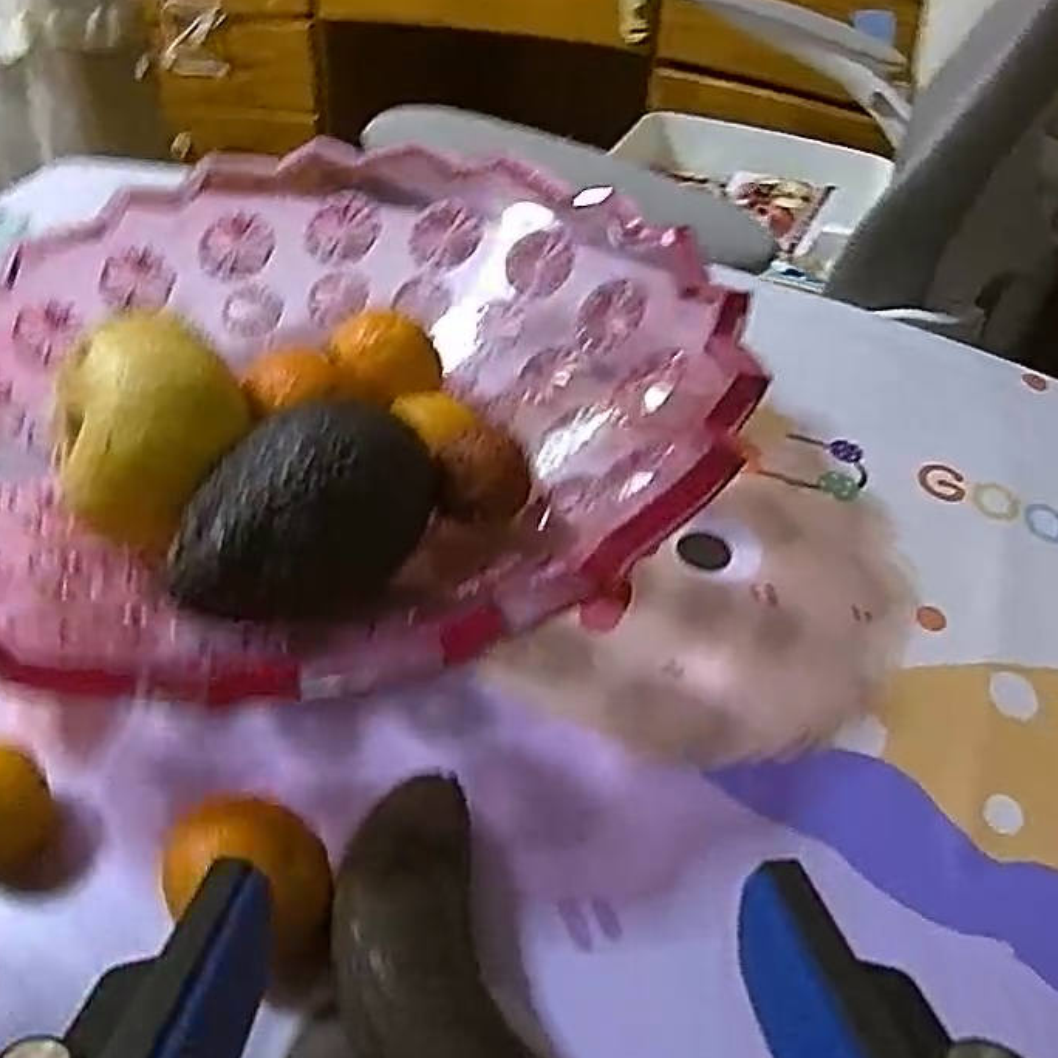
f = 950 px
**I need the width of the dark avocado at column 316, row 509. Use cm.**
5.6 cm

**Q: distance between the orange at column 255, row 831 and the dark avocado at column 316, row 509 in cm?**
8.4 cm

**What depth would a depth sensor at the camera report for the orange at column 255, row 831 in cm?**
19.6 cm

